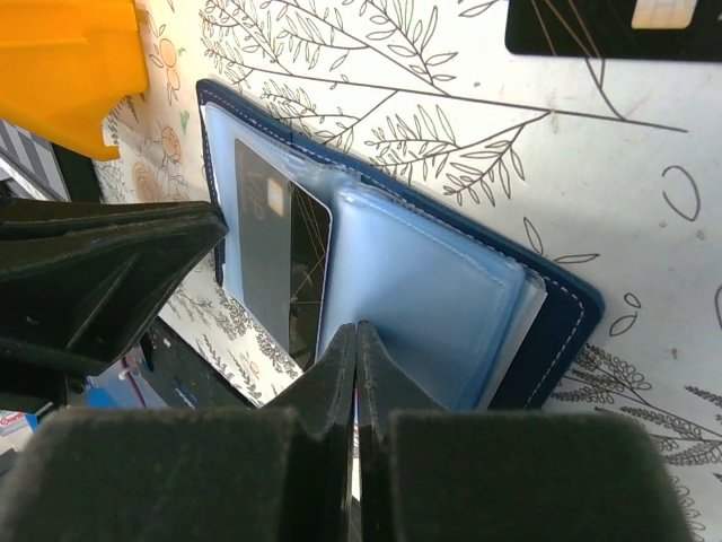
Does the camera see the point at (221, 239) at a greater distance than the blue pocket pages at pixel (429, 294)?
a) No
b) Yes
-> b
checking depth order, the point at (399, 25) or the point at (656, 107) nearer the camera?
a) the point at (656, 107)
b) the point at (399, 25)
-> a
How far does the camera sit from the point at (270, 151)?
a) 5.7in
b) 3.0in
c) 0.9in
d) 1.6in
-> a
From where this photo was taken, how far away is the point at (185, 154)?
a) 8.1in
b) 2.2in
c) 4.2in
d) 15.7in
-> a
